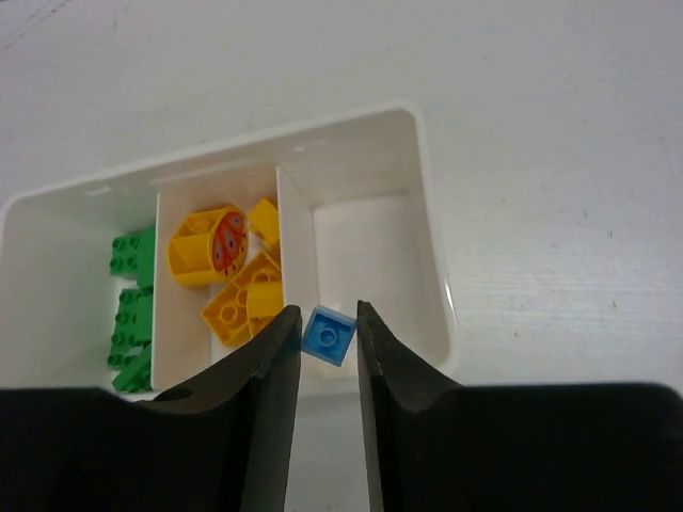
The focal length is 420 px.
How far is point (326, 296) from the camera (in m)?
0.295
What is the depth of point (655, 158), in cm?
26.5
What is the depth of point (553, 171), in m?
0.280
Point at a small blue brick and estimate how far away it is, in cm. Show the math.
Position in the image: (331, 330)
Endpoints: (319, 357), (337, 313)
Apparent size = √((337 - 319)² + (357 - 313)²) = 48 px
True size ≈ 1.7 cm
Depth = focal length × true size / apparent size = 420 × 1.7 / 48 = 14.9 cm
